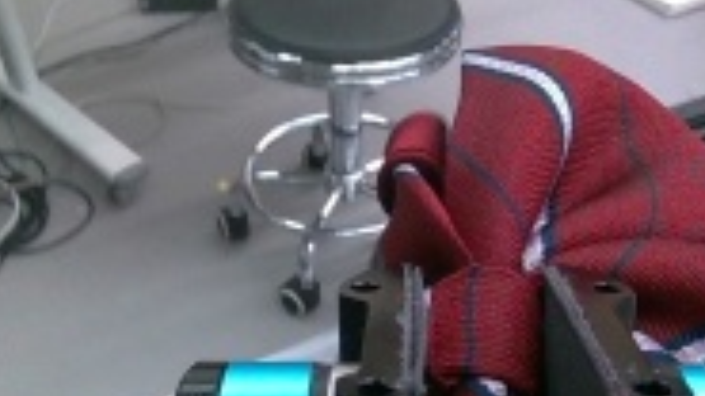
Input: What's the straight distance from point [257, 112] over to point [558, 9], in feet?
Output: It's about 3.0 ft.
Input: what is distance of point [558, 9] to the camera
Report lengths in feet.
Output: 7.2 ft from the camera.
Input: Can you tell me which is farther away, point [169, 17] or point [337, 203]?
Output: Point [169, 17], by depth.
